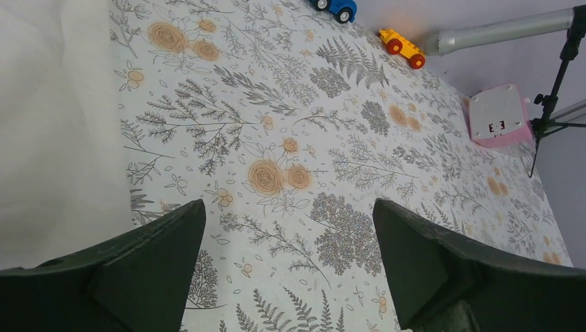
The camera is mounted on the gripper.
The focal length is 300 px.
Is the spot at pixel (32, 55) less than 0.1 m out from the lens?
No.
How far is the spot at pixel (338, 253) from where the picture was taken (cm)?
31.8 cm.
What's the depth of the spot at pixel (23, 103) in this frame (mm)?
181 mm.
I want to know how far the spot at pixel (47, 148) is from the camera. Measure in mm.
189 mm.
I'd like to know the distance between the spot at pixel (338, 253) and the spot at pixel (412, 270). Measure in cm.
22.1 cm.
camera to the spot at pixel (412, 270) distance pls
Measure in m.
0.103 m.
